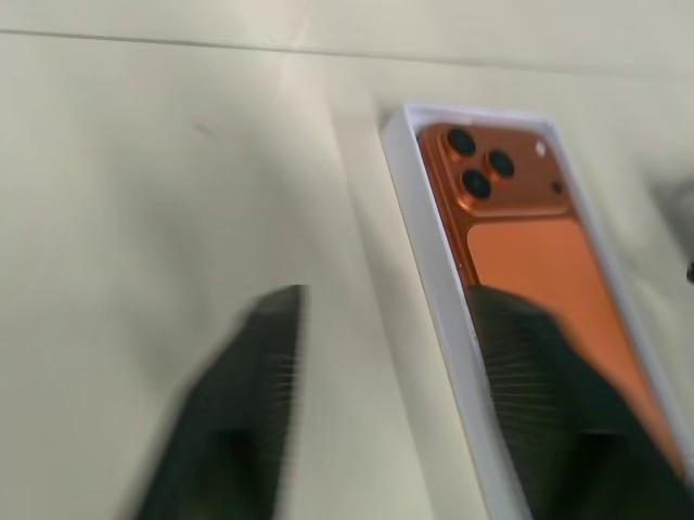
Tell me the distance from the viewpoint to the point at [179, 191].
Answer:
5.7 inches.
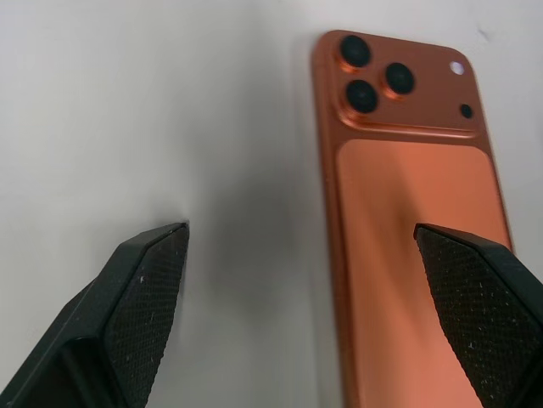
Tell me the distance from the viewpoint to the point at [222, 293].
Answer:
4.0 inches.
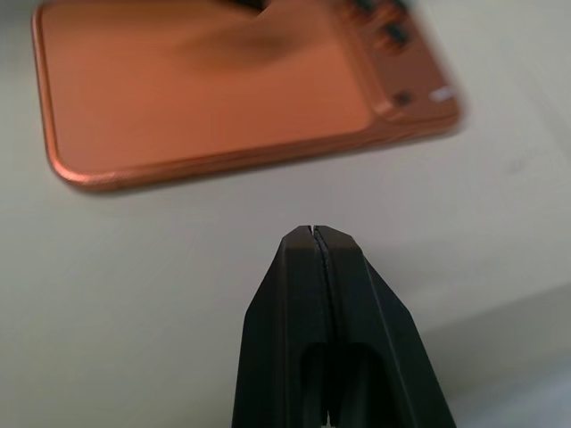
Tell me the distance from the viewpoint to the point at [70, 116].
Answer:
4.8 inches.
